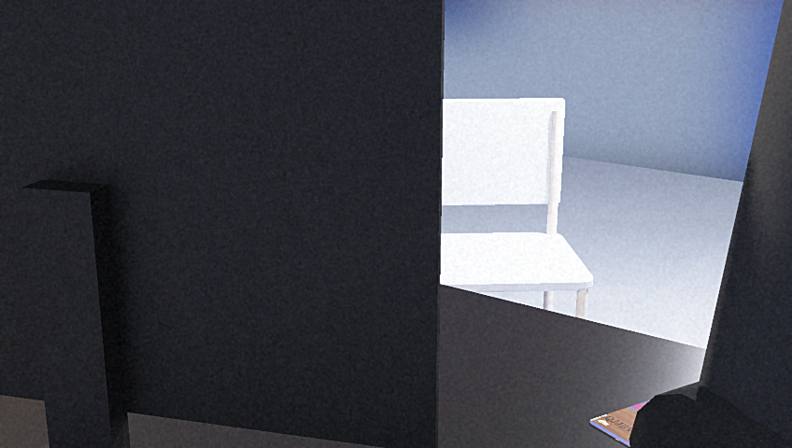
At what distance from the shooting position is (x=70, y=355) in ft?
2.404

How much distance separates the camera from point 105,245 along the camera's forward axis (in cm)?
71.5

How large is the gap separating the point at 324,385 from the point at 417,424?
0.073 metres

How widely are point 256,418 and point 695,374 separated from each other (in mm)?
537

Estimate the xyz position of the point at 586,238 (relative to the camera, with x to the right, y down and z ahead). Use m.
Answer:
(0.846, 0.064, 4.365)

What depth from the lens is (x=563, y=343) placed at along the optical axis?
1.144 m

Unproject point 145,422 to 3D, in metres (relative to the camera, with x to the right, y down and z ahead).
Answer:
(-0.243, 0.192, 0.955)

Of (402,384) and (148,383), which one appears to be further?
(148,383)

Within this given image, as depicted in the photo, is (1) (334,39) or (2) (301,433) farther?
(2) (301,433)

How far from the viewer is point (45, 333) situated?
28.88 inches

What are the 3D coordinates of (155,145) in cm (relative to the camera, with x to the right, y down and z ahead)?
(-17.0, -5.6, 69.6)

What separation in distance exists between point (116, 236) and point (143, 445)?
27.2 cm

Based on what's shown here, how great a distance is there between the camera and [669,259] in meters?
4.090

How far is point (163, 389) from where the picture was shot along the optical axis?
0.751 meters

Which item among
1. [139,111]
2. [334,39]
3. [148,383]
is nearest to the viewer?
[334,39]

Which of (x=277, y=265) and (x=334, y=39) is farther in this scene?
(x=277, y=265)

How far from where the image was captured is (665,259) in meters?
4.090

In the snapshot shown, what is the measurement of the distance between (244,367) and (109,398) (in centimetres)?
10.6

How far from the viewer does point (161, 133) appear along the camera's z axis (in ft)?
2.272

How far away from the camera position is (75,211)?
697 mm

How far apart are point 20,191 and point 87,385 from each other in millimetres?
153

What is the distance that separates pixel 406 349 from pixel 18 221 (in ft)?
1.022

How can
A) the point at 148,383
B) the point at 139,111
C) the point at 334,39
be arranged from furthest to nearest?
the point at 148,383, the point at 139,111, the point at 334,39
